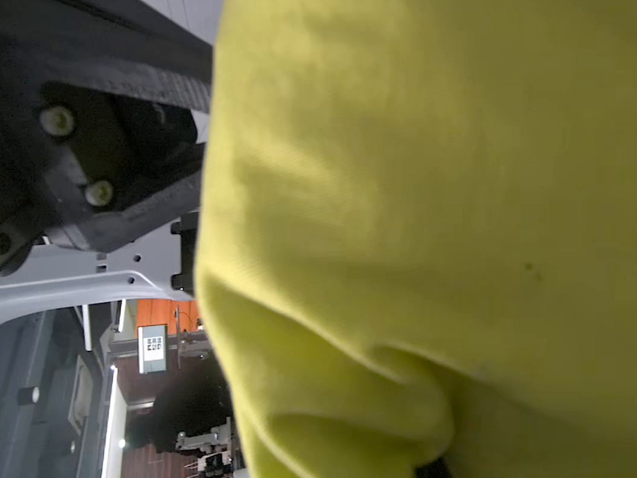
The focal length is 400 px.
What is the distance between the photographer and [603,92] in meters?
0.050

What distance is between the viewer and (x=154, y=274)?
13.24 inches

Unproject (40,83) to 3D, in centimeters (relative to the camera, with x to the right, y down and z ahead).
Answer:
(-6.1, -3.2, 9.5)

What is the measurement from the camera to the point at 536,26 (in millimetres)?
48

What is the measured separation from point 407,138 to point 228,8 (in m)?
0.033

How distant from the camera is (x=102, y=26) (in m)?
0.097

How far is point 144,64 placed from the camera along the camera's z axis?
0.095 m

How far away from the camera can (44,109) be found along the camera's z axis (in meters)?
0.098

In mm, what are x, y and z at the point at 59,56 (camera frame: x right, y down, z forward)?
(-55, -37, 92)

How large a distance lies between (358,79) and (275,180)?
0.056 ft

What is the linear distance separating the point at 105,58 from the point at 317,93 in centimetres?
6.5

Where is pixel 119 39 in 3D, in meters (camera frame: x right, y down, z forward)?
(-0.045, -0.043, 0.097)

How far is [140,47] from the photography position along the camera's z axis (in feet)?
0.318

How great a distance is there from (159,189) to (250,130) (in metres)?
0.065

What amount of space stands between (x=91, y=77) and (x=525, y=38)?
9.0 centimetres

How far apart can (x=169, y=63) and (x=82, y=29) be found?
0.061 feet

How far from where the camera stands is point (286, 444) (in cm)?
6.2

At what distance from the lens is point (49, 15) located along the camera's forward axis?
0.309ft
